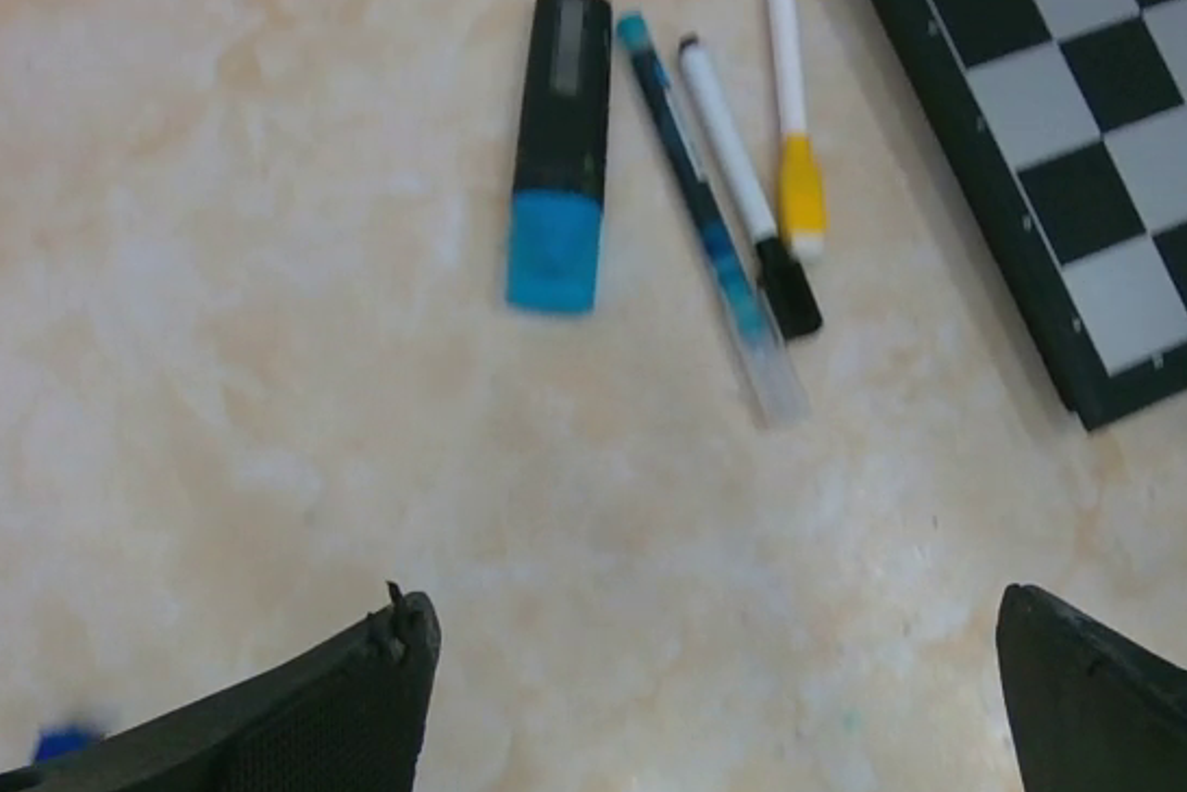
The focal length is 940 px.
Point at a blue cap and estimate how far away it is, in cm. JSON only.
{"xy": [551, 216], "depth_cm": 27.6}
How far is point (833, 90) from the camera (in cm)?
31.5
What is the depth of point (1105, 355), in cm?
29.5
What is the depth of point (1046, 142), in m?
0.303
